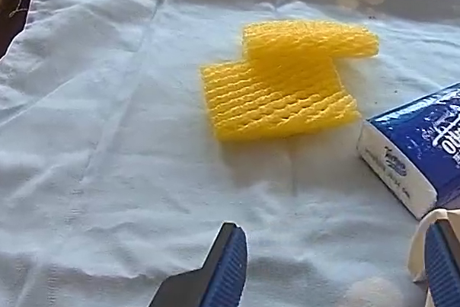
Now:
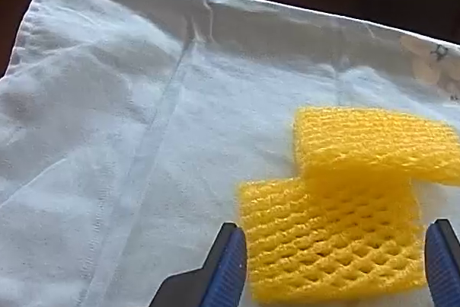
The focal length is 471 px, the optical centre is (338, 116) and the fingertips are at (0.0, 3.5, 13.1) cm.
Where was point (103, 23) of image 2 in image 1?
out of view
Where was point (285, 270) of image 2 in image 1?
[236, 114]
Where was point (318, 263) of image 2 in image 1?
[261, 109]
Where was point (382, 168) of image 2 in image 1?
[304, 46]
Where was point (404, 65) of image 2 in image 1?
out of view
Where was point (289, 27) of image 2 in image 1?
out of view
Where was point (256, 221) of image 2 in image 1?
[215, 85]
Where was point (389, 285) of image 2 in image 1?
[315, 120]
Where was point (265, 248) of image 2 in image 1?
[221, 101]
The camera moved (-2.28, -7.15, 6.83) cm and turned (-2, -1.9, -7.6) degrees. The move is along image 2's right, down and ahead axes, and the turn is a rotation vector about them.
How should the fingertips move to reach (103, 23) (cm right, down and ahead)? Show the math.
In image 1: out of view, so can't triangulate
Estimated depth ~ 23.3 cm
Right of the camera ~ -12.9 cm
Down from the camera ~ -5.1 cm
From the fingertips = (right, down, depth) - fingertips = (-12.9, -5.1, 23.3) - (0.0, 3.5, 13.1) = (-12.9, -8.6, 10.2) cm
Between the fingers? no
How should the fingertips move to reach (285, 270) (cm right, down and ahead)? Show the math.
In image 1: (236, 114)
Lens distortion: small
Corrected for the turn = (236, 114) rotated by (2, 1.9, 7.6) degrees = (254, 85)
Disparity in y = 85 - 270 = -185 px
Pixels from centre = 85 - 116 = -31 px
Depth = (focal length * move down - pixels from centre * move ahead) / disparity = (471 * (-7.15) - (-31) * 6.83) / (-185) = (-3367.65 - (-211.73)) / (-185) = -3155.92 / (-185) = 17.1 cm
Right of the camera ~ -2.0 cm
Down from the camera ~ 5.8 cm
From the fingertips = (right, down, depth) - fingertips = (-2.0, 5.8, 17.1) - (0.0, 3.5, 13.1) = (-2.0, 2.3, 4.0) cm
Between the fingers? no
